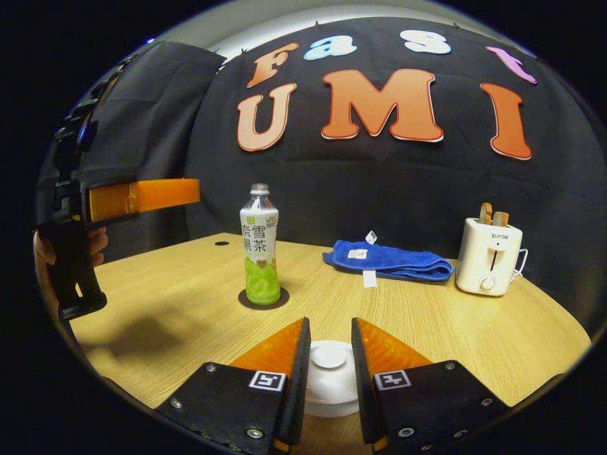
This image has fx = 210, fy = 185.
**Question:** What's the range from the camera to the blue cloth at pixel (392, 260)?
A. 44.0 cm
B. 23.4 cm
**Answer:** A

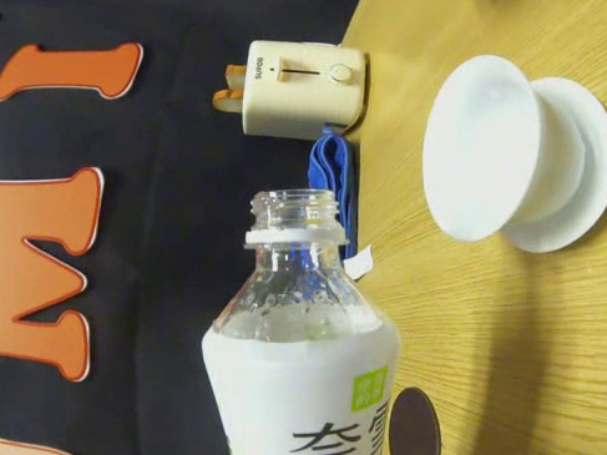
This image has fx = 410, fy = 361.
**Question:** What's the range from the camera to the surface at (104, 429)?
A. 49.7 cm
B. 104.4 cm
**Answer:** A

